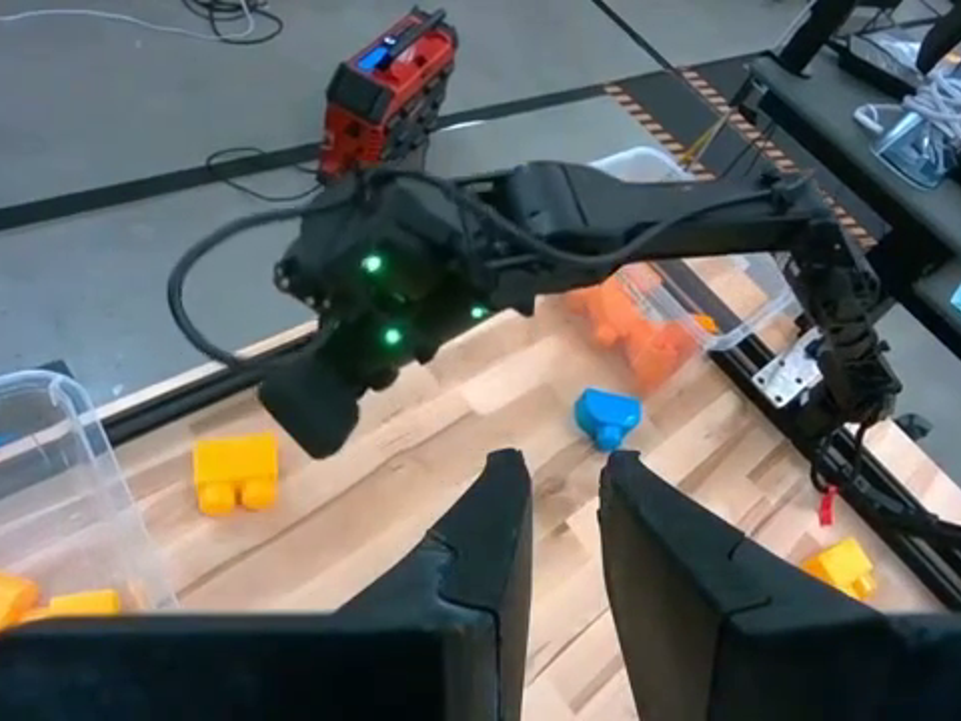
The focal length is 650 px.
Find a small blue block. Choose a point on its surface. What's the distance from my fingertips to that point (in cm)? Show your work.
Where the fingertips would meet: at (568, 480), depth ≈ 11.0 cm
Small blue block: at (607, 411), depth ≈ 68.8 cm
Ahead = object depth − fingertip depth = 68.8 − 11.0 = 57.8 cm
Right of the fingertips ≈ 9.5 cm
Down from the fingertips ≈ 2.8 cm
Distance = √(ahead² + right² + down²) = √(57.8² + 9.5² + 2.8²) = 58.6 cm
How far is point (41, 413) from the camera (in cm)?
41.5
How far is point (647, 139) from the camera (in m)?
2.68
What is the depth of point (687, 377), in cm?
80.1
